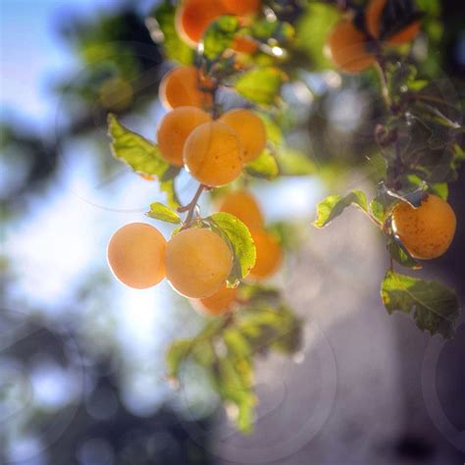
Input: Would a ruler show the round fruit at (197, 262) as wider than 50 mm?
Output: no
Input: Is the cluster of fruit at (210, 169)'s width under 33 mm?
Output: no
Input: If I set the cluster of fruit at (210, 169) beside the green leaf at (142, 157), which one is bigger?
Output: The cluster of fruit, at its longest.
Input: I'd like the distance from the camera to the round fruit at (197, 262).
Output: 355 mm, roughly.
